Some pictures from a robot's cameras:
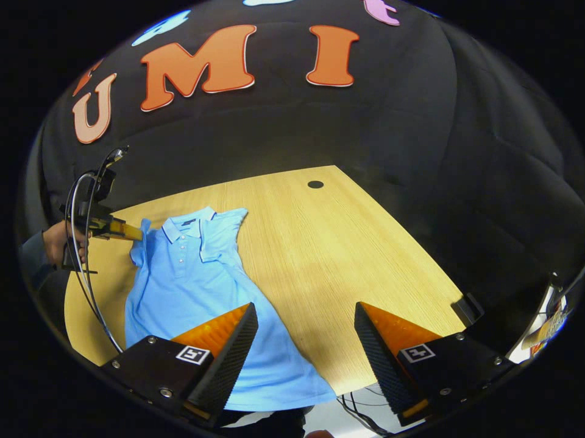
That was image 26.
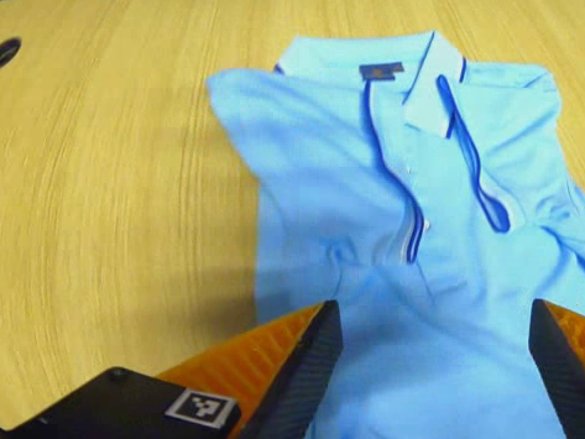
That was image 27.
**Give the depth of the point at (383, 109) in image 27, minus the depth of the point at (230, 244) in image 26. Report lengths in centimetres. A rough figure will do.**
-9

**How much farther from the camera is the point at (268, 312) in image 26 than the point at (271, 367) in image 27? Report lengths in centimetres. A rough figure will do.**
14

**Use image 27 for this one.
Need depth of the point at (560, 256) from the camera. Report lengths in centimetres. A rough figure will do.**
24

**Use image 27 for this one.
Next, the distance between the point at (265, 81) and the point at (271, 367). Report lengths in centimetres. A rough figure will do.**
25

